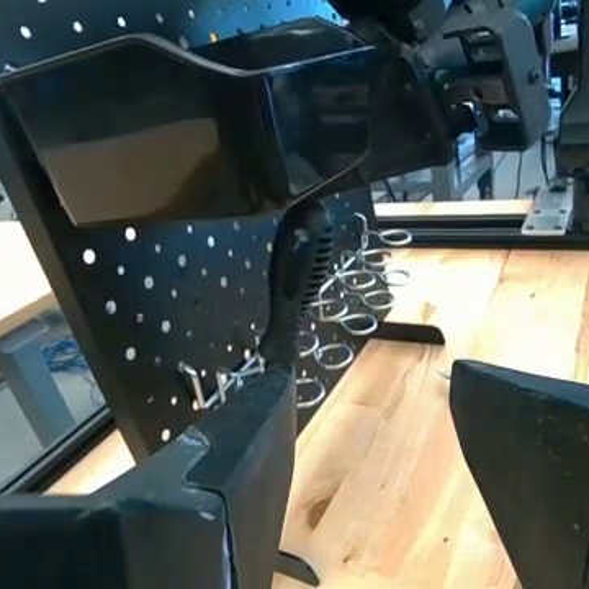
[INFO] fingertip offset to the ribbed black handle seen at column 313, row 231: 2 cm to the left, then 0 cm up, then 15 cm forward
